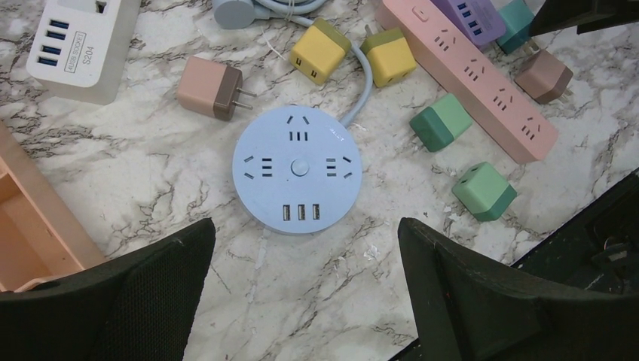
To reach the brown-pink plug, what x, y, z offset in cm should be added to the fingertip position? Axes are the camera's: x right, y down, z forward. -8.3, -9.6, 11.5
